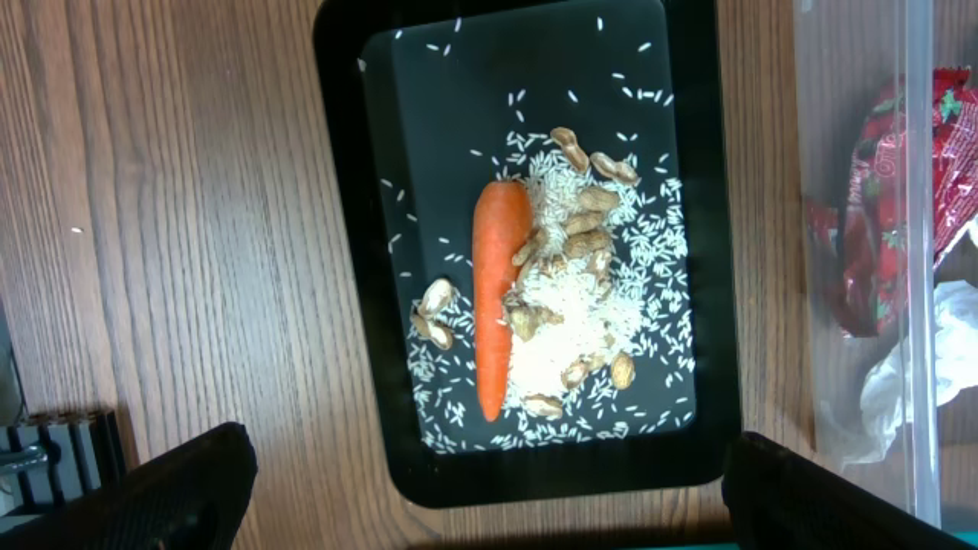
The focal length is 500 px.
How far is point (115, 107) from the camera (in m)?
0.28
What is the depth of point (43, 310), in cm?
30.6
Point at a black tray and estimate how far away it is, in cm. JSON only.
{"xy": [670, 459], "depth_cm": 29.0}
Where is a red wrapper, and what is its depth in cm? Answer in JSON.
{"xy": [867, 252], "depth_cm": 23.5}
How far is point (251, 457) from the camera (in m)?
0.10
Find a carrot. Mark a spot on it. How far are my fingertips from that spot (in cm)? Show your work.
Where the fingertips would meet: at (486, 451), depth ≈ 9.5 cm
Carrot: at (505, 211), depth ≈ 25.4 cm
Ahead = object depth - fingertip depth = 25.4 - 9.5 = 15.9 cm
Right of the fingertips ≈ 0.8 cm
Down from the fingertips ≈ -6.7 cm
Total distance = √(ahead² + right² + down²) = √(15.9² + 0.8² + (-6.7)²) = 17.3 cm
